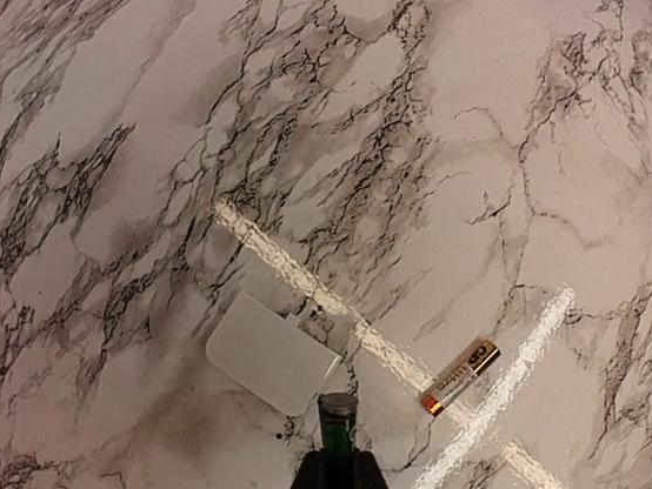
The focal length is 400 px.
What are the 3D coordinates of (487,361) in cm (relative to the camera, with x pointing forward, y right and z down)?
(16.6, 7.4, 5.3)

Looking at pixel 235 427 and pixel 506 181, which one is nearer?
pixel 235 427

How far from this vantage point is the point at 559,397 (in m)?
0.17

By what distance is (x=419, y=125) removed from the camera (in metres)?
0.20

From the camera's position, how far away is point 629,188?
0.19 meters

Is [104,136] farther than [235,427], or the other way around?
[104,136]

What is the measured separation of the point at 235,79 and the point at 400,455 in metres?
0.22

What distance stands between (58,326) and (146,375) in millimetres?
63

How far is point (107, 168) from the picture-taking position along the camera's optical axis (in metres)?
0.20

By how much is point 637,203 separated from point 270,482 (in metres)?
0.26

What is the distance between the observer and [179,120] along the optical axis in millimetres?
206

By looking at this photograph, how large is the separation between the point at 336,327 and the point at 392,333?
26 millimetres

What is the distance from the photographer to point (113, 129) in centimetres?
20.7

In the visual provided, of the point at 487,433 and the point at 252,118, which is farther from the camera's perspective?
the point at 252,118

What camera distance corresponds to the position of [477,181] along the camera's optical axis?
19.3cm

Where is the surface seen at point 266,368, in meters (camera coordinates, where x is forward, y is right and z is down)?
(0.167, -0.026, 0.054)

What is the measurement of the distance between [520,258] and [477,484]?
0.12 meters

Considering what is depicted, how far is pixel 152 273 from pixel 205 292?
0.101ft

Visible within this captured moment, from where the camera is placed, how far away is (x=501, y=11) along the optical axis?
22.0 cm

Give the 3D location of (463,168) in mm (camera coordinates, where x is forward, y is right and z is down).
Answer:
(195, 71, -40)

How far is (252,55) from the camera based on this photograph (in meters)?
0.21
